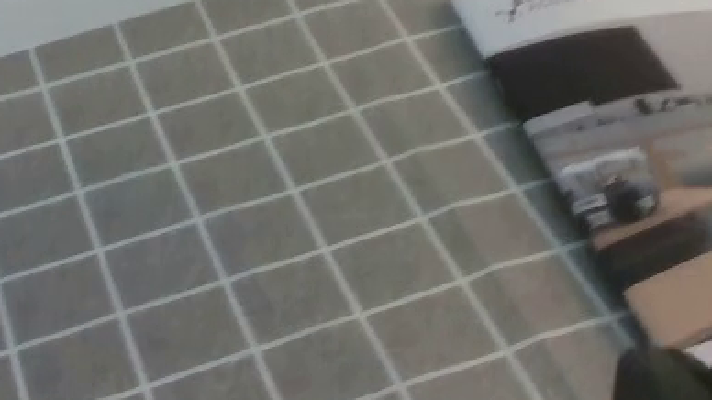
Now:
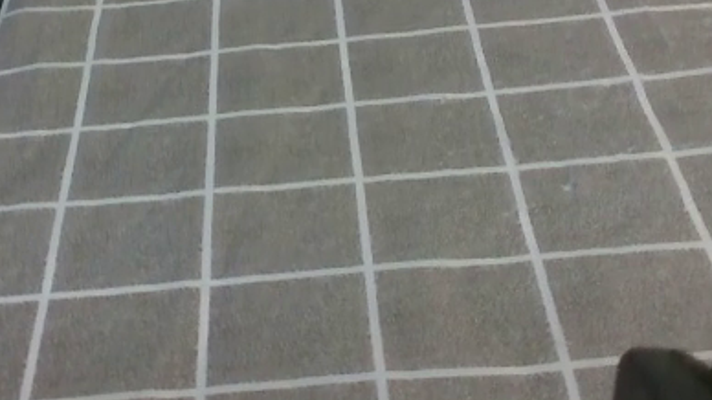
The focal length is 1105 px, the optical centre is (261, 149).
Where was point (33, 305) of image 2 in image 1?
out of view
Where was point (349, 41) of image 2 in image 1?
[18, 350]
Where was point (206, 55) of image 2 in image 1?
out of view
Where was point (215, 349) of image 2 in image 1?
out of view
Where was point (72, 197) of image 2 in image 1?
out of view
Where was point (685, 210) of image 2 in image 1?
out of view
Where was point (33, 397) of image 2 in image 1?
out of view
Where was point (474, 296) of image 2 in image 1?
out of view
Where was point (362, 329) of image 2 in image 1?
out of view
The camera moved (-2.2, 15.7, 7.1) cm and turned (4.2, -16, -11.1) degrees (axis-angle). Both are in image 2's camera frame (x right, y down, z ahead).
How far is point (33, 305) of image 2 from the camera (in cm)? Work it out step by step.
Same point in image 1: out of view, so can't triangulate
Estimated depth ≈ 33.7 cm
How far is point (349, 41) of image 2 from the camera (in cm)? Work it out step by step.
Same point in image 1: (18, 350)
Lens distortion: small
Corrected for the turn = (18, 350) rotated by (-4.2, 16, 11.1) degrees = (286, 408)
Disparity in y = 408 − 41 = 367 px
Pixels from centre = 408 − 149 = 259 px
Depth = (focal length × move down − pixels from centre × move ahead) ÷ disparity = (1105 × 15.7 − 259 × 7.1) ÷ 367 = (17348.5 − 1838.9) ÷ 367 = 15509.6 ÷ 367 = 42.3 cm
